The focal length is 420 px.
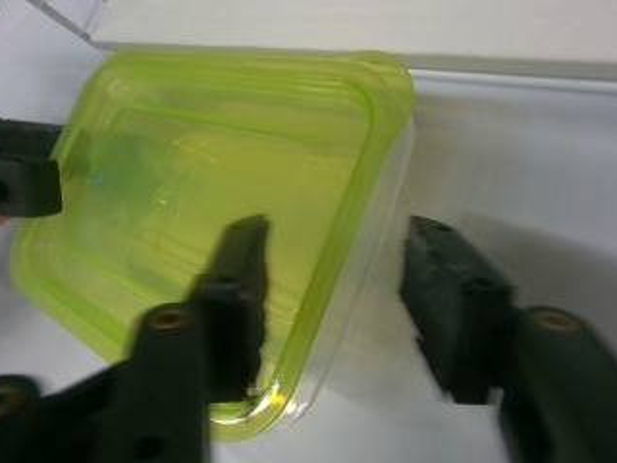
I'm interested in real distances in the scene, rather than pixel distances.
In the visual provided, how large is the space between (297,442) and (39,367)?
0.161 meters

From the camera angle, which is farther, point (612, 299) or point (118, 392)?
point (612, 299)

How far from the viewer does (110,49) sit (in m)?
0.267

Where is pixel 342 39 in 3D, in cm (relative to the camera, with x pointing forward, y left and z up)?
(17.0, -1.4, 7.8)

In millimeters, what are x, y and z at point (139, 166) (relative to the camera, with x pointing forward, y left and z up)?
(200, 82, 31)

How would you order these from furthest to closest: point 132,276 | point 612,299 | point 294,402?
1. point 132,276
2. point 294,402
3. point 612,299

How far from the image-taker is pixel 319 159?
158 mm

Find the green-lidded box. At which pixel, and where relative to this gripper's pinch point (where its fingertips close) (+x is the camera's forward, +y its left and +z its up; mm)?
(205, 193), offset (71, 51, 23)

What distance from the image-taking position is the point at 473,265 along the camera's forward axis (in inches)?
3.12

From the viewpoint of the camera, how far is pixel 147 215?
19.6cm

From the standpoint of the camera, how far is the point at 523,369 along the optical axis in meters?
0.065

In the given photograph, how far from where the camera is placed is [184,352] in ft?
0.205

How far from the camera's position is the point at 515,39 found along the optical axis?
0.448ft

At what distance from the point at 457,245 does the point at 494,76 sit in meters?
0.089

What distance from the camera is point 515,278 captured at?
131 mm

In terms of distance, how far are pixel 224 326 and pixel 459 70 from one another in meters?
0.129

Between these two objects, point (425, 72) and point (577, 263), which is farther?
point (425, 72)

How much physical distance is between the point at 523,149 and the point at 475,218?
1.09 inches
